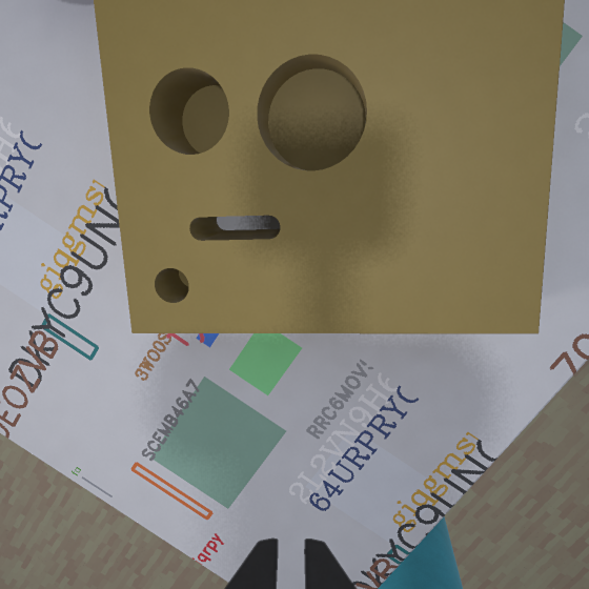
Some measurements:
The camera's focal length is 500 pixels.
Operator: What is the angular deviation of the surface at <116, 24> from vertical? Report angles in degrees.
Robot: about 90°
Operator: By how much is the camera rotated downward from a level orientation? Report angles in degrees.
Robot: about 75°
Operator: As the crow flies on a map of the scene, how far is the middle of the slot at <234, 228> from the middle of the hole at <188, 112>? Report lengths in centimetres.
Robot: about 5.6 cm
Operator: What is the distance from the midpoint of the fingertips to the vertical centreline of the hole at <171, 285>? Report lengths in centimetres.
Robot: about 8.2 cm
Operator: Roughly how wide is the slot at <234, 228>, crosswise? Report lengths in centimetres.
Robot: about 1.1 cm
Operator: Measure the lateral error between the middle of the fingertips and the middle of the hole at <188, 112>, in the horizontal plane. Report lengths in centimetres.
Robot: about 12.3 cm
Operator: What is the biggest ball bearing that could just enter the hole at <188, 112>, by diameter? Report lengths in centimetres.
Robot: about 3.8 cm
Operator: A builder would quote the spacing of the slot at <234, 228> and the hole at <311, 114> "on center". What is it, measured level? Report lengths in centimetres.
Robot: about 6.3 cm
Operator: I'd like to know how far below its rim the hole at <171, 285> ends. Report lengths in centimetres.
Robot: about 3.5 cm
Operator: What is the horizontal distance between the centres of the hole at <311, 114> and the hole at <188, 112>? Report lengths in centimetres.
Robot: about 5.6 cm
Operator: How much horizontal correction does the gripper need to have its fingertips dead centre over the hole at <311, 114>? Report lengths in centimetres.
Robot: about 10.2 cm
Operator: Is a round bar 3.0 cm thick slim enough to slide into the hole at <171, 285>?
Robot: no
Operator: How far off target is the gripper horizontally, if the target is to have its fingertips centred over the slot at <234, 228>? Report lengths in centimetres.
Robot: about 6.8 cm
